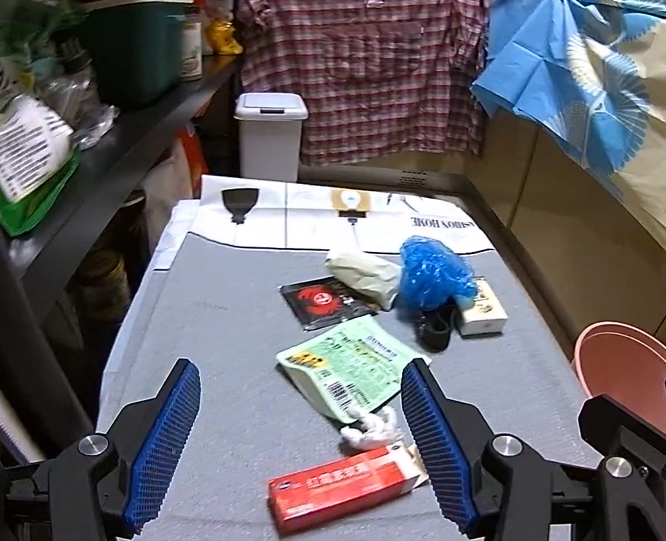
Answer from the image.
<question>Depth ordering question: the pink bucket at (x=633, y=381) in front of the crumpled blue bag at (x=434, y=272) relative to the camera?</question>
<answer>No</answer>
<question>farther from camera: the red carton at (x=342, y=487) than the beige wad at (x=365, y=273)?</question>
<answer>No</answer>
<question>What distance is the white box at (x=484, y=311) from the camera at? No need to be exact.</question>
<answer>42 cm.</answer>
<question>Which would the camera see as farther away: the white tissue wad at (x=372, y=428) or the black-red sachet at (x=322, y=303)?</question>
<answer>The black-red sachet, it's more distant.</answer>
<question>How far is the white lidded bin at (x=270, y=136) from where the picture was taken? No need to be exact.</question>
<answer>It's about 105 cm away.</answer>
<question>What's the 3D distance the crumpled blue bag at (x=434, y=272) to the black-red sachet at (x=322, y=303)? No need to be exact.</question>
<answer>About 12 cm, straight-line.</answer>
